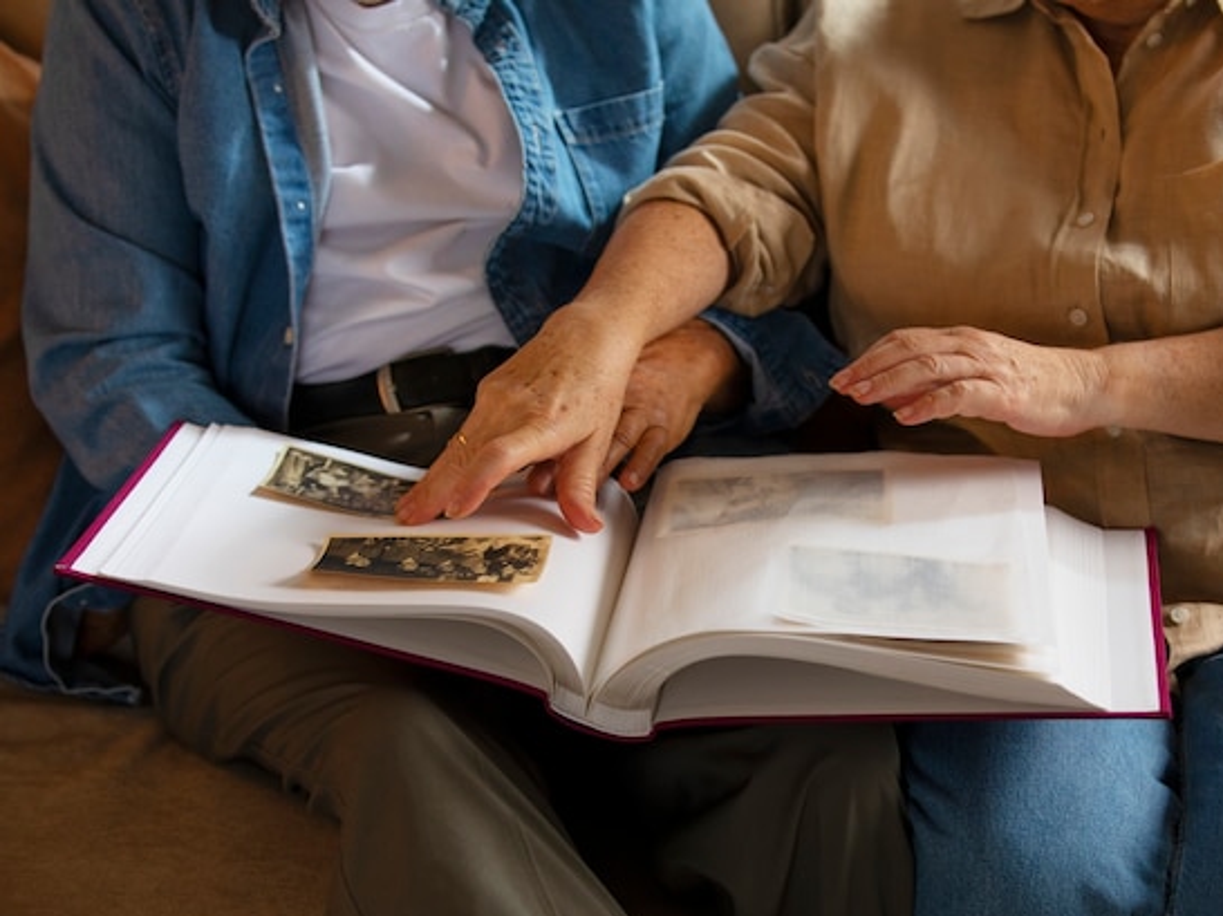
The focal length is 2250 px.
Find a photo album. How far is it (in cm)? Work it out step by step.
Position in the image: (668, 585)
Endpoints: (86, 540), (1161, 630)
Size in pixels = √((1161 − 86)² + (630 − 540)²) = 1079 px
Physical size ≈ 59.8 cm
Distance = focal length × physical size ÷ size in pixels = 2250 × 59.8 ÷ 1079 = 124.7 cm
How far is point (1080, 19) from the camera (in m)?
1.426
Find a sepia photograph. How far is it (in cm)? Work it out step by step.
Position in the image: (437, 558)
Endpoints: (319, 558), (545, 558)
Size in pixels = 545 − 319 = 226 px
Physical size ≈ 12.6 cm
Distance = focal length × physical size ÷ size in pixels = 2250 × 12.6 ÷ 226 = 125.4 cm
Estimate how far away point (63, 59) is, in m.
1.417
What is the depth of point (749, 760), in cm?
131.9
